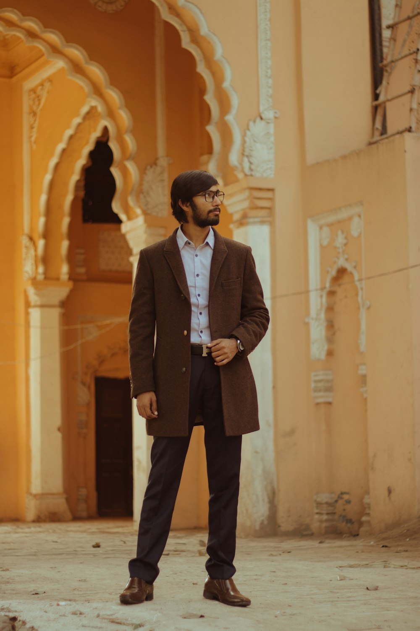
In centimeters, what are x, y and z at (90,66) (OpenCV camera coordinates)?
(-119, -247, 994)

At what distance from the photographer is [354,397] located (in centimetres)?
849

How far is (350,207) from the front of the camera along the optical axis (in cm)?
838

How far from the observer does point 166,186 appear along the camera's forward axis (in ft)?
34.4

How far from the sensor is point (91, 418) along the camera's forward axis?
48.7ft

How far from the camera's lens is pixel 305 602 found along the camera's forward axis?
3.98 meters

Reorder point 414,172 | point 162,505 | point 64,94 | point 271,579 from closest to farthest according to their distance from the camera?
point 162,505 → point 271,579 → point 414,172 → point 64,94

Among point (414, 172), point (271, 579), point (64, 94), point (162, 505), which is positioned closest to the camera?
point (162, 505)

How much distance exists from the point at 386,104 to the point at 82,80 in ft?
10.3

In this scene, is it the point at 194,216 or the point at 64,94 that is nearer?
the point at 194,216

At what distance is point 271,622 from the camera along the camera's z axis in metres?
3.45

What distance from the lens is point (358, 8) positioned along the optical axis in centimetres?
911

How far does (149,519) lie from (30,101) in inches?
437

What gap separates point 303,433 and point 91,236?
7.32 m

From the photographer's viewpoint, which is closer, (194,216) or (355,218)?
(194,216)

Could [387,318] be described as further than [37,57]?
No

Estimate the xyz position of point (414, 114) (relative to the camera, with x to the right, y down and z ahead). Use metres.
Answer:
(1.65, -1.62, 8.12)

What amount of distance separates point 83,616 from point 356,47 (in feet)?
22.2

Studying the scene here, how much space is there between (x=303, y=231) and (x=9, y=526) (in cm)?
607

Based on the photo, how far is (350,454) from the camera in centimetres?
848

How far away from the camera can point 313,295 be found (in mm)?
8781

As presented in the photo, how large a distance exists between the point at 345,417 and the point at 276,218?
1.83 m

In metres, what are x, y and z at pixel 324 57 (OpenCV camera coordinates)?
(1.03, -2.31, 9.02)
